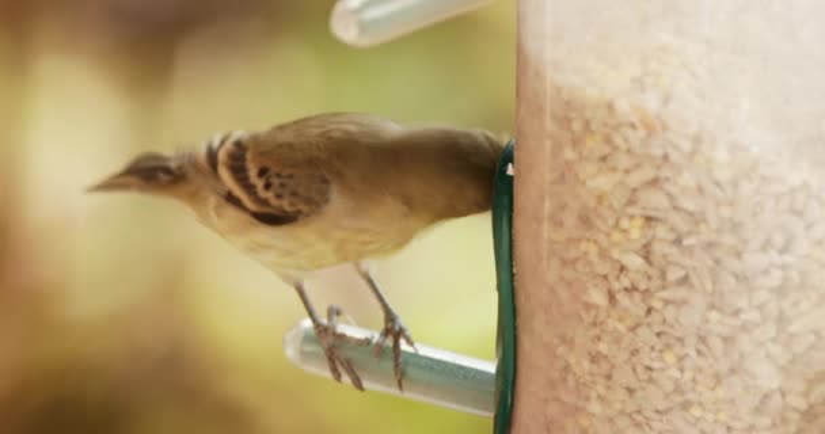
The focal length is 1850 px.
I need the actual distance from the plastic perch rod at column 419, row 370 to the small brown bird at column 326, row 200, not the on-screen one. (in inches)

2.8 in

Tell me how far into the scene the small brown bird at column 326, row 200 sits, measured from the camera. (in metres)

The small brown bird at column 326, row 200 sits about 0.565 m away.

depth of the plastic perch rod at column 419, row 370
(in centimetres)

The depth is 52.0 cm.

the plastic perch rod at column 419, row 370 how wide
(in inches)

Maybe 0.6 in.

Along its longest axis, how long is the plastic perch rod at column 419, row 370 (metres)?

About 0.060 m, I think.

